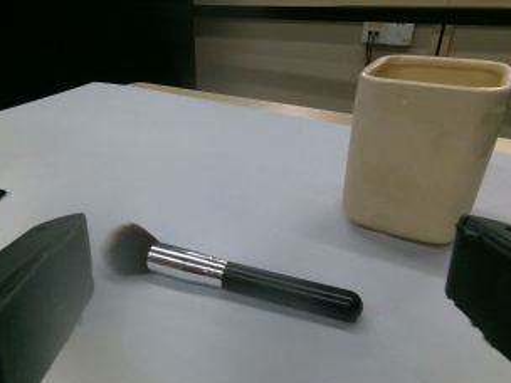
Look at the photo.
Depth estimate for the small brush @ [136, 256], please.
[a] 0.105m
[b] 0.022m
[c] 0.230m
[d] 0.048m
[c] 0.230m
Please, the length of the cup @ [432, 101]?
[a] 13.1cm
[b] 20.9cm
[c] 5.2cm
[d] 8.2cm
[a] 13.1cm
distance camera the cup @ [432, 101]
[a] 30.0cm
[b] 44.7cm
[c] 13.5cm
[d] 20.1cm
[d] 20.1cm
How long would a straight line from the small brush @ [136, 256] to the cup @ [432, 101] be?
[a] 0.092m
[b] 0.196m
[b] 0.196m
